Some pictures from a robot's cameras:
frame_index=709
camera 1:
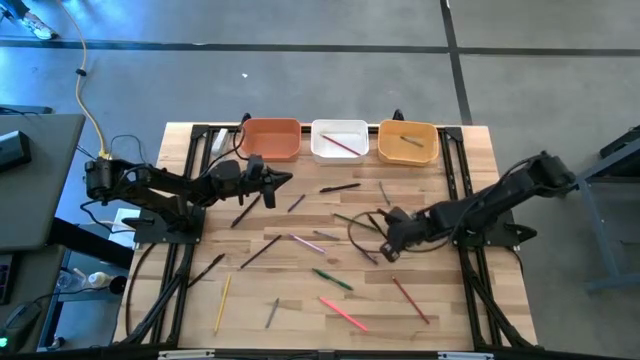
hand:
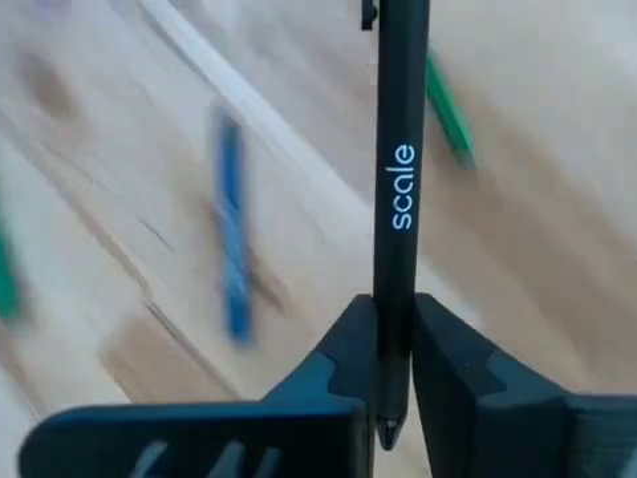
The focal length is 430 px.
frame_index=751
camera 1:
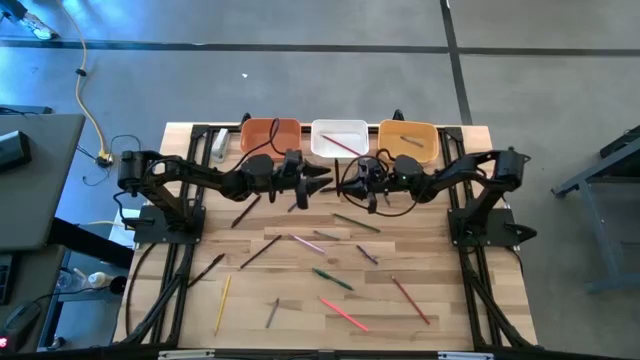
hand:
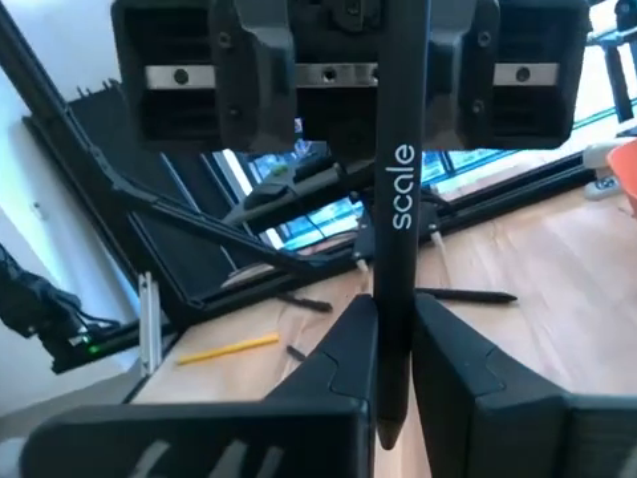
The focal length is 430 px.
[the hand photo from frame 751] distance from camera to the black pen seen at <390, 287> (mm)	94
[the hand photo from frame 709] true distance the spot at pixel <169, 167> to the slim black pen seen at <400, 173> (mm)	122
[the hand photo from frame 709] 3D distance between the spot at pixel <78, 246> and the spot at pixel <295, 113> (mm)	112
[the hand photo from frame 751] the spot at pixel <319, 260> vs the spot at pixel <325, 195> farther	spot at pixel <325, 195>
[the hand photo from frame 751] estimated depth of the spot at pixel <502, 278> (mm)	411
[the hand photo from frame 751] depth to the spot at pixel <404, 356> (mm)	97
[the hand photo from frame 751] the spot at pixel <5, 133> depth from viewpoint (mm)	2842
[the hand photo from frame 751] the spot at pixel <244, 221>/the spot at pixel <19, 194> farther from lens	spot at pixel <19, 194>
